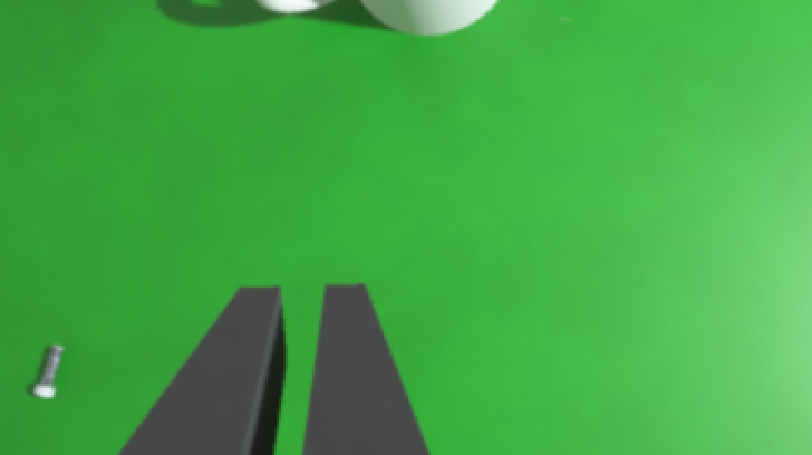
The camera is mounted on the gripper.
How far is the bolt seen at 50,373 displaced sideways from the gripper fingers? 0.130m left.
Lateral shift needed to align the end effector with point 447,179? 0.033m right.
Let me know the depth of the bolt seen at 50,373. 0.386m.
